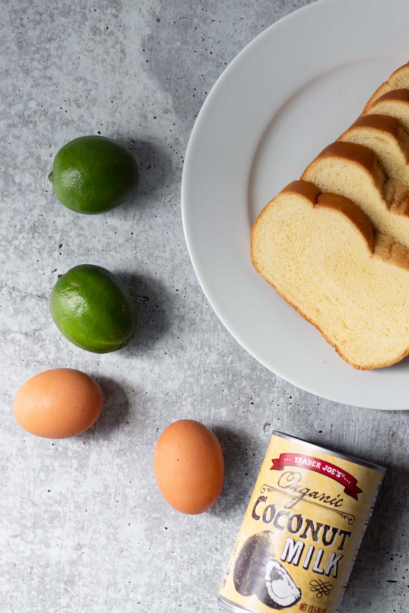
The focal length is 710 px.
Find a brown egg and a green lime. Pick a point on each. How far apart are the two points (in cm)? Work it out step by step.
Brown egg: at (189, 466), depth ≈ 44.5 cm
Green lime: at (93, 174), depth ≈ 44.4 cm
Difference across the image ≈ 19.1 cm
Depth difference = 44.5 - 44.4 = 0.1 cm
Total distance = √(difference across the image² + depth difference²) = √(19.1² + 0.1²) = 19.1 cm
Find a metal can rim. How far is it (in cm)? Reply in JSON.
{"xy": [331, 452], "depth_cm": 42.1}
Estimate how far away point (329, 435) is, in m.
0.49
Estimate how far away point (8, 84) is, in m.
0.49
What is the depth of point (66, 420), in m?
0.46
